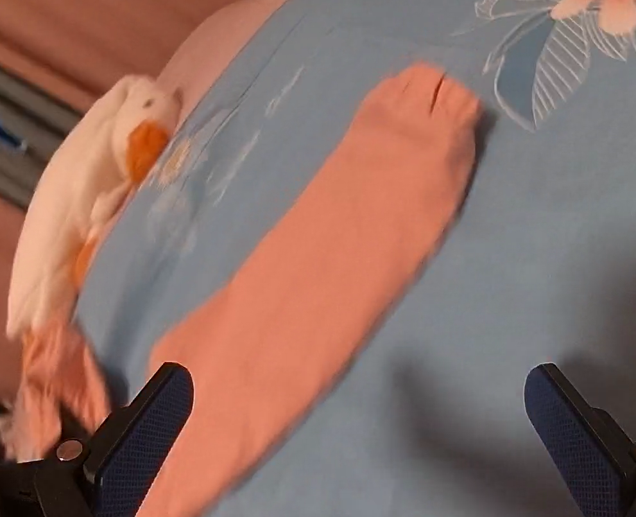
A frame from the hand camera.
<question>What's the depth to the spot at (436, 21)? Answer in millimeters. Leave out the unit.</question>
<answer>251</answer>
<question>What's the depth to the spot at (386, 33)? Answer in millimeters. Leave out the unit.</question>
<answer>295</answer>
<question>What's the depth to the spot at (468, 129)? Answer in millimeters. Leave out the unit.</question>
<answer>174</answer>
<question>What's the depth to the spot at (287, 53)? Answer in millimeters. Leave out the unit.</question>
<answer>402</answer>
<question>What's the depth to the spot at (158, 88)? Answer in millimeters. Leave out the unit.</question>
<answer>615</answer>
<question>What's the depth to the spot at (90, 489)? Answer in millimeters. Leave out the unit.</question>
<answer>61</answer>
